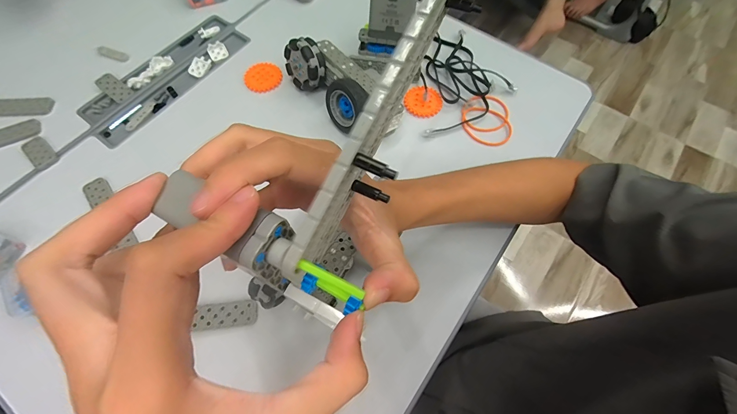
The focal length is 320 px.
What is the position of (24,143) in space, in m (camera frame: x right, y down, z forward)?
(-0.424, -0.079, 0.393)

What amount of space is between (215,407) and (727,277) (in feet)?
0.962

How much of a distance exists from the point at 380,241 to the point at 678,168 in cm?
142.3

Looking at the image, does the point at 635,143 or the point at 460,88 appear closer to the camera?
the point at 460,88

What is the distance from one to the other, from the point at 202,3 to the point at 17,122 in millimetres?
297

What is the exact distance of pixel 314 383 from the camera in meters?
0.125

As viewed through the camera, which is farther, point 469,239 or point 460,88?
point 460,88

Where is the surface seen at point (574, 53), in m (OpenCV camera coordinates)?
(0.816, -0.606, 1.258)

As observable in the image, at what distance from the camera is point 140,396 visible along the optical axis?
0.095m

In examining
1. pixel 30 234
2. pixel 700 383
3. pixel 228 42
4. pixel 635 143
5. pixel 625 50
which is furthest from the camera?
pixel 625 50

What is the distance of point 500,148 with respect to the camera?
1.337ft

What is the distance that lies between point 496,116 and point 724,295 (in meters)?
0.293

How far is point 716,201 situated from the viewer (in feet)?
0.732

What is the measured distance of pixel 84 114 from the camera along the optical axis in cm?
41.9

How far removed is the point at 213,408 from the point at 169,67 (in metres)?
0.493

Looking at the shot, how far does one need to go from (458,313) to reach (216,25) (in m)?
0.530

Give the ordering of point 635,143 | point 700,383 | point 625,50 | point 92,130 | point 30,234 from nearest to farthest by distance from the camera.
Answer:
point 700,383, point 30,234, point 92,130, point 635,143, point 625,50

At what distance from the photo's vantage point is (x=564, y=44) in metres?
1.258

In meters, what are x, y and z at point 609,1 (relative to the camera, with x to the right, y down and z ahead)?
(1.014, -0.866, 1.341)

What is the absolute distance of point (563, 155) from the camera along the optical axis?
115.5 cm

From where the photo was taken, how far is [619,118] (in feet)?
3.894

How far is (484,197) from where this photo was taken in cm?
27.3
